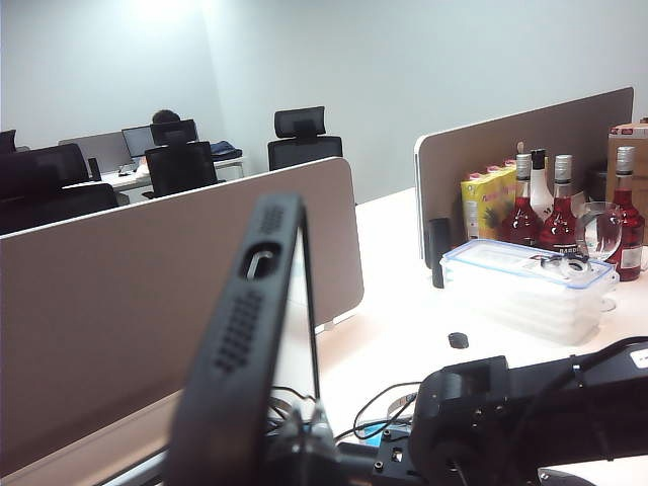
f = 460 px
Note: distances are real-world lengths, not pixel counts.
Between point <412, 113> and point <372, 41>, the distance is fifty-seven centimetres.
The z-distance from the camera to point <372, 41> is three hundred seven centimetres.
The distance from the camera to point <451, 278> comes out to ninety-five centimetres.
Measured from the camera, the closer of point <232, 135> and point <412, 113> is point <412, 113>.
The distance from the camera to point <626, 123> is one hundred sixty-nine centimetres.
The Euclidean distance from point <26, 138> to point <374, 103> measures three hundred nine centimetres.
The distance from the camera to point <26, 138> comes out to four hundred five centimetres.
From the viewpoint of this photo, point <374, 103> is three hundred twenty-five centimetres away.
